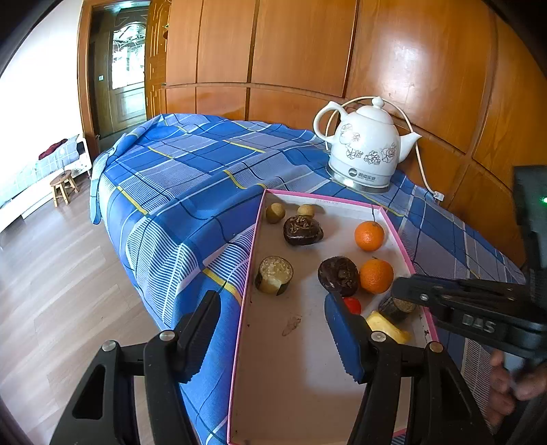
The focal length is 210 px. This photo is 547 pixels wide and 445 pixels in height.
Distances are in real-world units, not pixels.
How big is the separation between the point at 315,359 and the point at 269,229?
0.559 ft

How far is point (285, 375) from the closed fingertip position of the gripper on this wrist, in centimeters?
8.0

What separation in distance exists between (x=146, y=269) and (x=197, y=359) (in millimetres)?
214

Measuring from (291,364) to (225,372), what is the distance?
0.06m

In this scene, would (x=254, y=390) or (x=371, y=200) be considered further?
(x=371, y=200)

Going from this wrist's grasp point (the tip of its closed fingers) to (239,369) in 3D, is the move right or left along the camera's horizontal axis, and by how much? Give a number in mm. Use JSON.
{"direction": "left", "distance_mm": 26}

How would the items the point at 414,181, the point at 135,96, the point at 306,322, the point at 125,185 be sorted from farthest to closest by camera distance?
the point at 135,96, the point at 414,181, the point at 125,185, the point at 306,322

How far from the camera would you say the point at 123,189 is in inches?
13.15

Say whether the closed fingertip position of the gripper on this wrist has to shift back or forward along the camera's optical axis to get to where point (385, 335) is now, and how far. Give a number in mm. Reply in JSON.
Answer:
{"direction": "back", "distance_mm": 59}

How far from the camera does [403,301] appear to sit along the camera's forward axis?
6.84 inches

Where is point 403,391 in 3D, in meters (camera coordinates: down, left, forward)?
(0.144, -0.124, 0.130)

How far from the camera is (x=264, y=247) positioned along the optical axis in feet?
0.82

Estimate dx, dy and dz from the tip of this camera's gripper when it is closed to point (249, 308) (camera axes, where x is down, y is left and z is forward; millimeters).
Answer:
(31, 21, 60)

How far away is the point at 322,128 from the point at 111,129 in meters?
4.07

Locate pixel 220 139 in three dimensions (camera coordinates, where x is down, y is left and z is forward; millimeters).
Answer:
(-290, 149, 552)

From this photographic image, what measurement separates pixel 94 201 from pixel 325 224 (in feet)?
1.90

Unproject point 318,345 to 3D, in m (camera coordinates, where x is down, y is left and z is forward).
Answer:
(0.095, -0.042, 0.169)

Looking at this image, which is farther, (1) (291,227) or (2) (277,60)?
(2) (277,60)

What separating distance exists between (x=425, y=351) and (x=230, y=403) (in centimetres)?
11.7

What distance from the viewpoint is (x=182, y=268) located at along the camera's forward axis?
7.94 inches

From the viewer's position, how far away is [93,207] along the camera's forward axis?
0.42 metres

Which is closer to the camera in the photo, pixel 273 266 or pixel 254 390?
pixel 254 390

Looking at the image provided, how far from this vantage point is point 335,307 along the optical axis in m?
0.10

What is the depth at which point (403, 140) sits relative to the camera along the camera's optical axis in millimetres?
341

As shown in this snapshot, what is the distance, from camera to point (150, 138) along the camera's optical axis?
0.56 meters

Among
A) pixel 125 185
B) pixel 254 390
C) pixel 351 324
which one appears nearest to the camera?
pixel 351 324

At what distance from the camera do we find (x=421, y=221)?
1.115 feet
